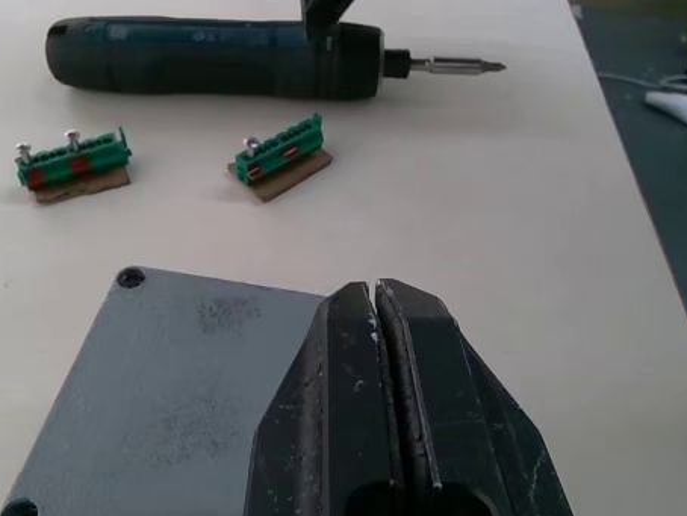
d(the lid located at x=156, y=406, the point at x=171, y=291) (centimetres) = 3.2
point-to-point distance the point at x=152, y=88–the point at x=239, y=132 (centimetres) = 4.9
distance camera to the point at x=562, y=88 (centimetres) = 31.2
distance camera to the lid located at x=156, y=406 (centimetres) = 12.7
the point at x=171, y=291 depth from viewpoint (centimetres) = 14.9
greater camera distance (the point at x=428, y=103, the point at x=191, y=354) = point at x=428, y=103
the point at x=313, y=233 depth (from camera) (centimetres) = 23.5
